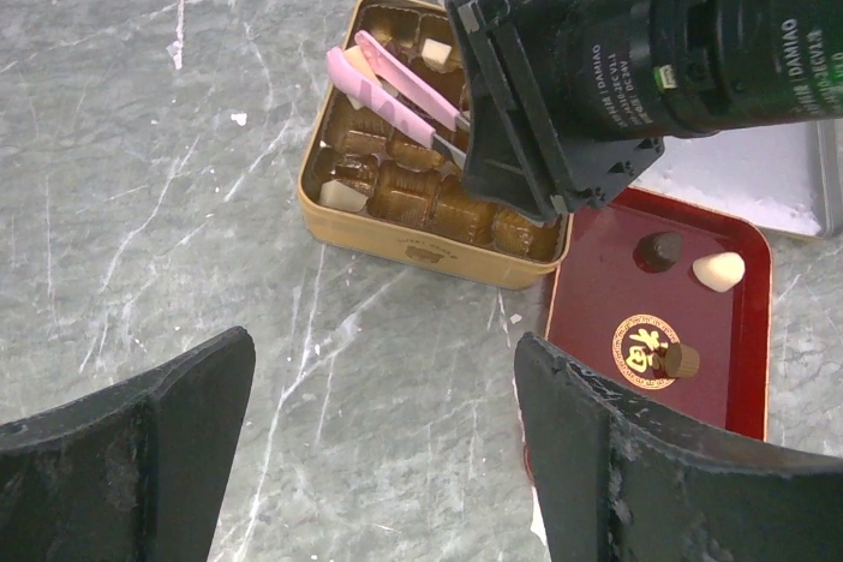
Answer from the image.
State the lateral offset of the red tray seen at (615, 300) with respect to the gripper tips. -> 166 mm to the right
Quick check: fingertips to the red tray, along the approach axis, how far? -> around 155 mm
